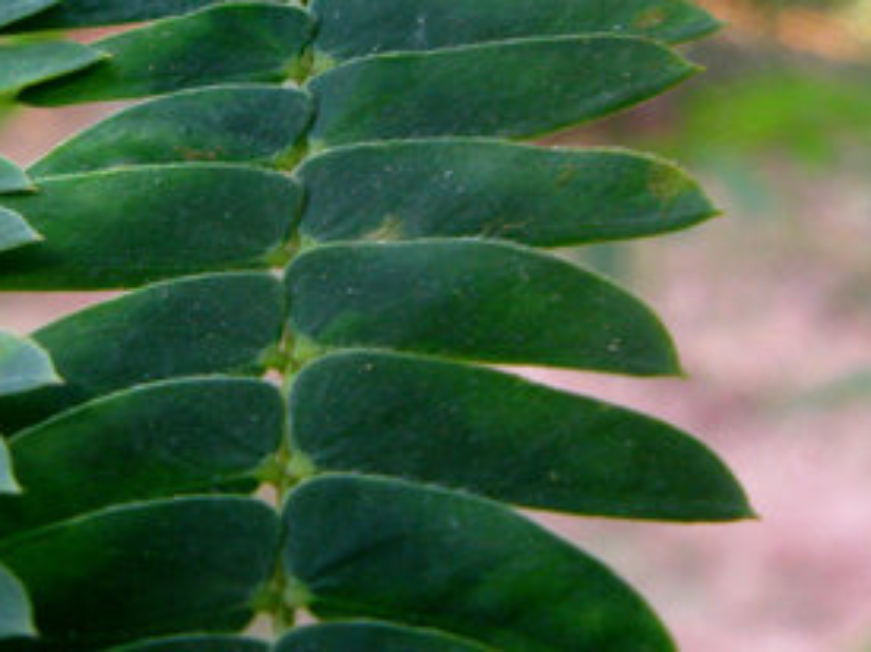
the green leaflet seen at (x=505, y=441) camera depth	12.4 centimeters
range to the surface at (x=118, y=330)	13.1 centimeters
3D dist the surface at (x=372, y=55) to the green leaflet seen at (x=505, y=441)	3.2 centimeters
